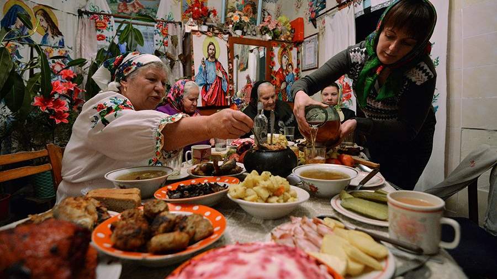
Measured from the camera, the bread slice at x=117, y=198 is 645 mm away.
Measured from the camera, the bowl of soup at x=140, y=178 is 787 mm away.
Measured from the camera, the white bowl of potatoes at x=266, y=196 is 616 mm away.
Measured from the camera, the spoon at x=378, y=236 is 514 mm away.
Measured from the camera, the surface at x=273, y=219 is 633 mm away.
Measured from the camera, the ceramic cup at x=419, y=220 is 480 mm away.
